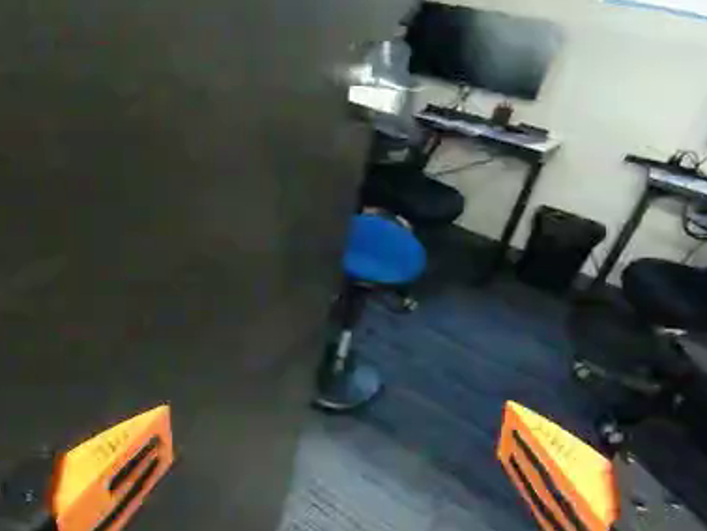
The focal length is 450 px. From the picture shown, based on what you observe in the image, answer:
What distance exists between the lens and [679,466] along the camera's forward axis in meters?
1.553

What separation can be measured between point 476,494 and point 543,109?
2232 millimetres

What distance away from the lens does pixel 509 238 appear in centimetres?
285.8

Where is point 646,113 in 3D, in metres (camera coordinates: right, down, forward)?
(1.484, -0.765, 2.471)

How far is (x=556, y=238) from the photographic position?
104.09 inches

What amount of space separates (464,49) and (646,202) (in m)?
1.252

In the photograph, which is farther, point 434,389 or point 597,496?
point 434,389

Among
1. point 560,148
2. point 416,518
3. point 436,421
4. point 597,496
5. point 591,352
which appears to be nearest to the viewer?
point 597,496

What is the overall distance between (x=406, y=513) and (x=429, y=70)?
7.922ft

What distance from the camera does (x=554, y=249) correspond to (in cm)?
266.3

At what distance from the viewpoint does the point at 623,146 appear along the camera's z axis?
2.558 meters

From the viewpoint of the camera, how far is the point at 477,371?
71.51 inches

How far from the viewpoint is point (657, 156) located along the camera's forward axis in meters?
2.492

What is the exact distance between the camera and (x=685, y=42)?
91.67 inches

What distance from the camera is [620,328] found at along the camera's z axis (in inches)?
95.56

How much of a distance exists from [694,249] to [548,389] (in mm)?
1362

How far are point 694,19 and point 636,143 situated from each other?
22.25 inches

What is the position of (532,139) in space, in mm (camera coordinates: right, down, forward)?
(932, -654, 2510)

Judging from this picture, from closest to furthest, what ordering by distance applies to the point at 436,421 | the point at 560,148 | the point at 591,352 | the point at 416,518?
the point at 416,518 → the point at 436,421 → the point at 591,352 → the point at 560,148

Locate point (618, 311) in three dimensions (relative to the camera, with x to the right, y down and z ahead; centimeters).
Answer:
(148.4, 26.8, 261.1)

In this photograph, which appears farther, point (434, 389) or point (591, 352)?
point (591, 352)

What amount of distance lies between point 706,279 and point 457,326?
0.913 metres

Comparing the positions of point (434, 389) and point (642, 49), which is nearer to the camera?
point (434, 389)
